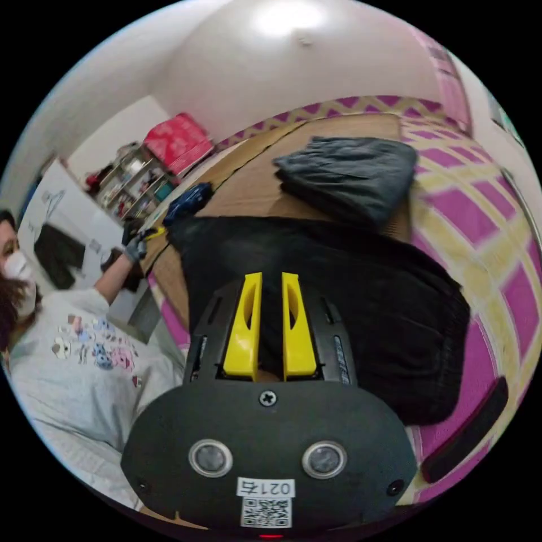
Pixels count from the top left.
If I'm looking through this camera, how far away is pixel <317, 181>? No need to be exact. About 35 centimetres
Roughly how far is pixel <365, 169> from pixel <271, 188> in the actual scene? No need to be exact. About 39 centimetres
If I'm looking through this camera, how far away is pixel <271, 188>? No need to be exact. About 60 centimetres
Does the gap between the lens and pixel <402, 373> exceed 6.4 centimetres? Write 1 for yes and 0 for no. 1
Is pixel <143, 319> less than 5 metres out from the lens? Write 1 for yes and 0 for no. 1
